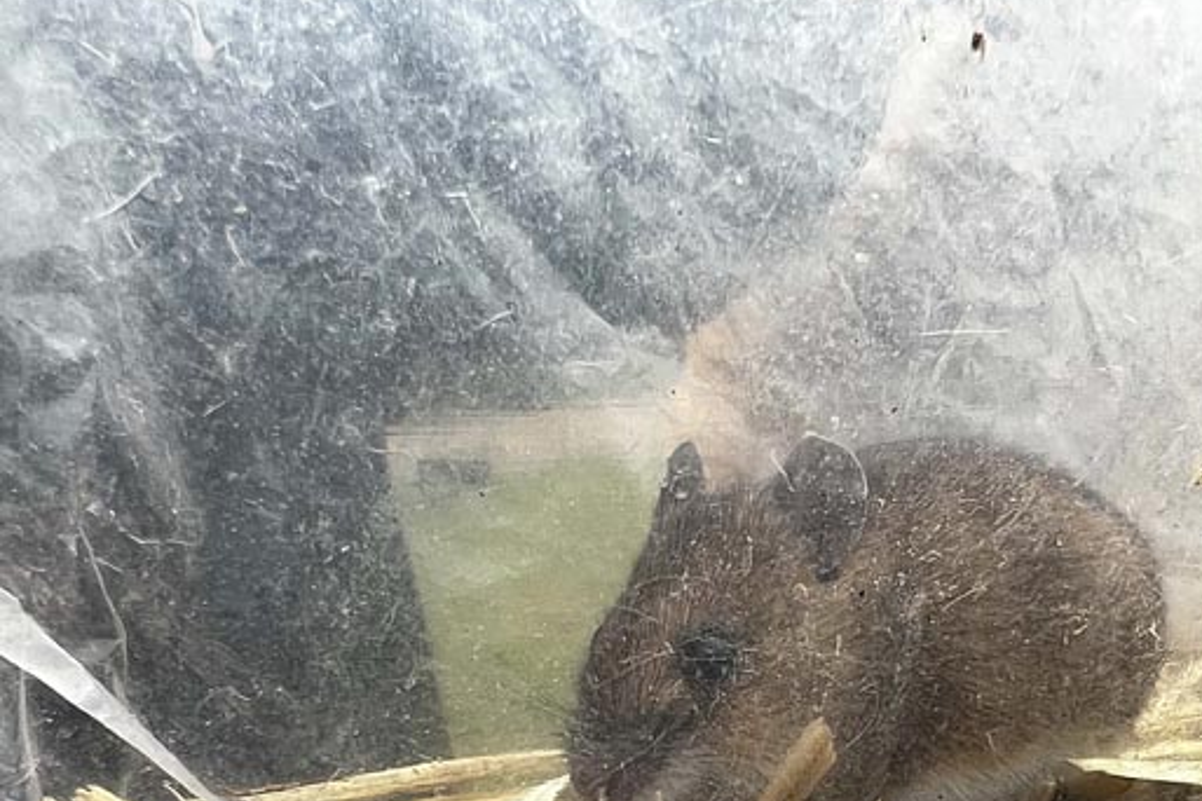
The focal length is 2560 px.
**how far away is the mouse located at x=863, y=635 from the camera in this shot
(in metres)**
Approximately 0.308 m.

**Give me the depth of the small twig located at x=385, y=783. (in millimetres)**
Approximately 297 mm.

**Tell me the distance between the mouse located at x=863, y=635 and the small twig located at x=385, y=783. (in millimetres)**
Approximately 60 mm.

